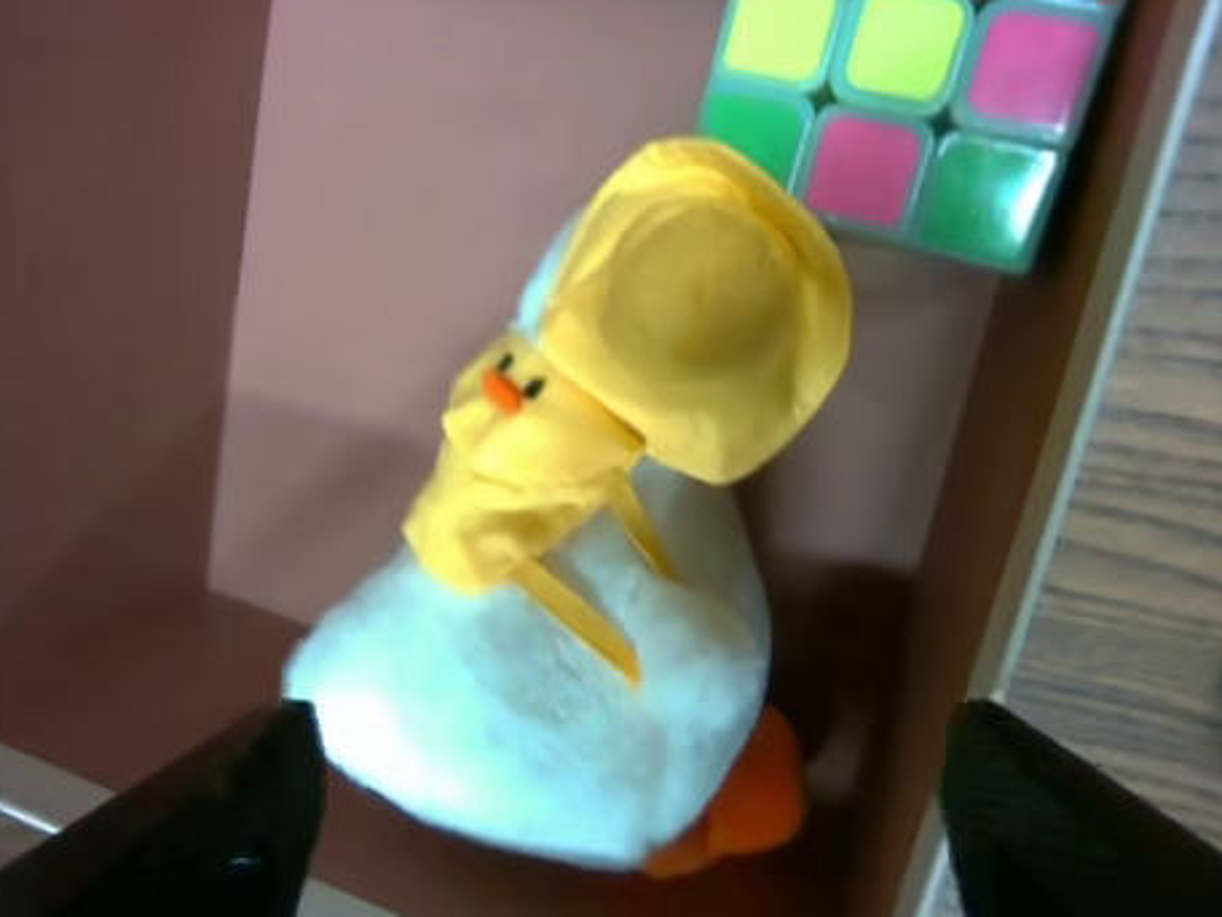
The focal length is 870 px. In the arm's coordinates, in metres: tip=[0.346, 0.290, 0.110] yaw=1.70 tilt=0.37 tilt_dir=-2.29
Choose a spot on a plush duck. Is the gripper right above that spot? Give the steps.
Plush duck: at (572, 569)
Spot straight below the gripper: (696, 590)
Error right in the picture ≈ -0.020 m
Error up in the picture ≈ 0.004 m
Picture right, in the arm's axes = (cos(yaw), sin(yaw)) = (cos(1.70), sin(1.70)) = (-0.129, 0.992)
Picture up, in the arm's axes = (-sin(yaw), cos(yaw)) = (-0.992, -0.129)
Move = error right × picture right + error up × picture up = -0.020 × (-0.129, 0.992) + 0.004 × (-0.992, -0.129) = (-0.001, -0.020) m
Goal = tip + move = (0.346, 0.290) + (-0.001, -0.020) = (0.345, 0.270) m
Length of the move = √((-0.001)² + (-0.020)²) = 0.02002 m
Lined up (within 0.02 m)? 0.02002 ≥ 0.02, so no
